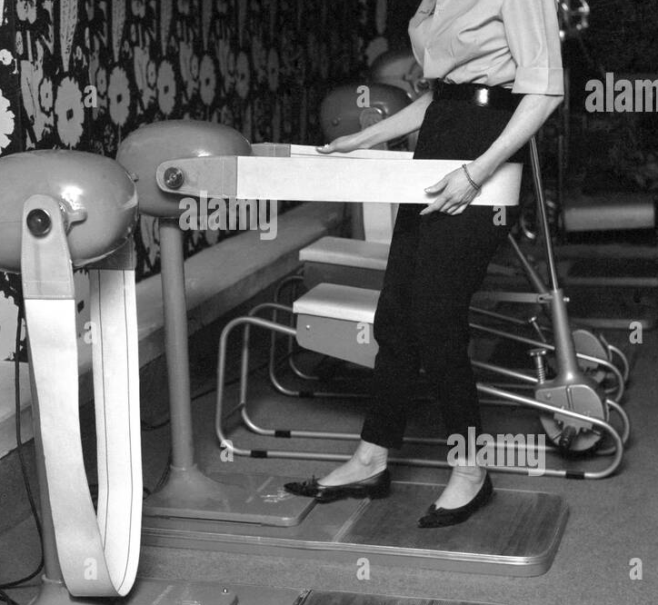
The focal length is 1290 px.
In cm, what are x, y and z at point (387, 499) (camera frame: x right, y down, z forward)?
(16, 53, 353)

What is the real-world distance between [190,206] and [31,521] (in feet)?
3.23

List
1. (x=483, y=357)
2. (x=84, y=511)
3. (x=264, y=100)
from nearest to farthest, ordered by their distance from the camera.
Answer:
(x=84, y=511) < (x=483, y=357) < (x=264, y=100)

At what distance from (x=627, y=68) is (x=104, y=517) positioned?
16.4 ft

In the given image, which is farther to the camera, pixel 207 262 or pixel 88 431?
pixel 207 262

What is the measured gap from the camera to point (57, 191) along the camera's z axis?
2.27 m

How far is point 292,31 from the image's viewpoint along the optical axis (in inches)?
261

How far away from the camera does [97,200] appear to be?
2.30 metres

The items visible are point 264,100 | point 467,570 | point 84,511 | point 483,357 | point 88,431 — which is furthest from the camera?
point 264,100

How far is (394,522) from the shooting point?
3342 millimetres

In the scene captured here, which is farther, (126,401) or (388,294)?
(388,294)

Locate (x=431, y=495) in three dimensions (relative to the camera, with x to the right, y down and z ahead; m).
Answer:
(0.28, 0.53, 3.57)

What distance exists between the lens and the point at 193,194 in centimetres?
302

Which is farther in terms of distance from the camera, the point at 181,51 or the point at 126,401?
the point at 181,51

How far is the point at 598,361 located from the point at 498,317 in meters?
0.53

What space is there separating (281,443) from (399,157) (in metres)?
1.28

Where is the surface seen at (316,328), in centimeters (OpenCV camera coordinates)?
(-4, 8, 394)

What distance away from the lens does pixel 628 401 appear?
4.57 m

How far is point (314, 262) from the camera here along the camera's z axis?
4590mm

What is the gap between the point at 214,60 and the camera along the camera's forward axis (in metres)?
5.65

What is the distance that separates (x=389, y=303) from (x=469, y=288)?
23 centimetres

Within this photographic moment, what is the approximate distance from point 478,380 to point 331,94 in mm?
1272

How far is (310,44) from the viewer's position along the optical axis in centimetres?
694
